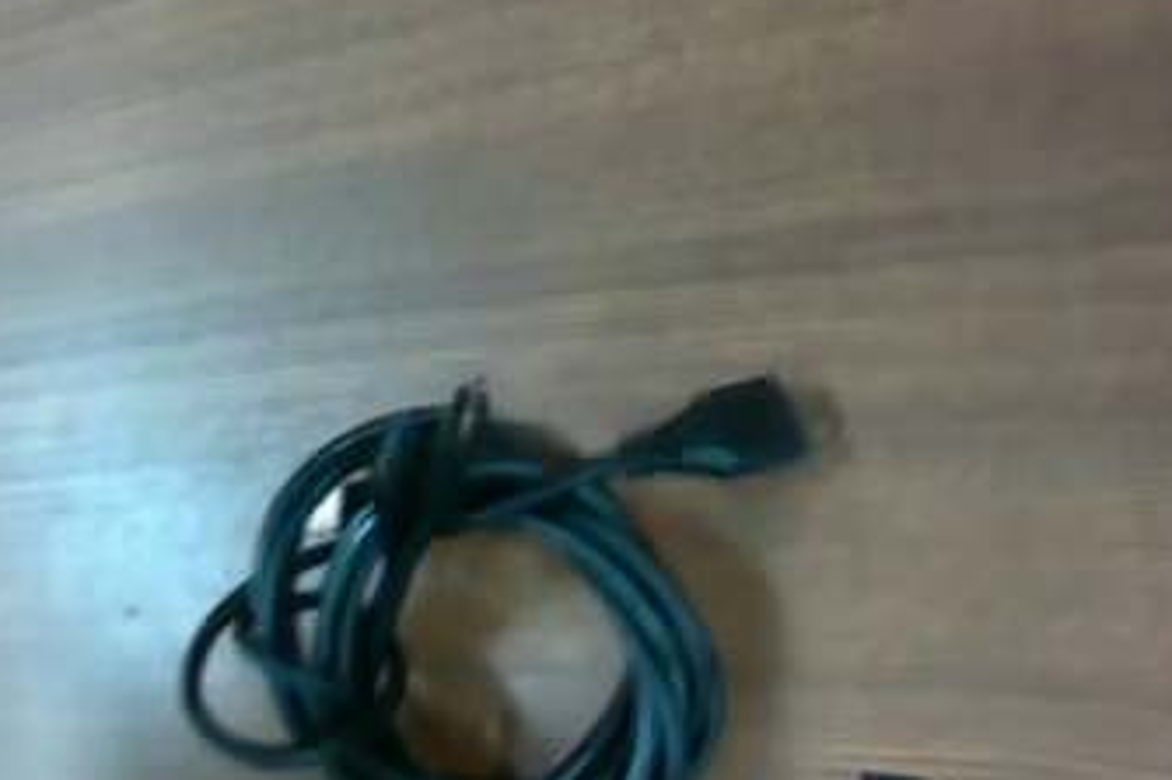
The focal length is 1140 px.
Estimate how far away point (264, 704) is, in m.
0.313
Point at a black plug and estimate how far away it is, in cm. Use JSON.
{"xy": [736, 435], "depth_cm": 27.2}
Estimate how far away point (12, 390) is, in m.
0.384
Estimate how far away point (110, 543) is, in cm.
35.0
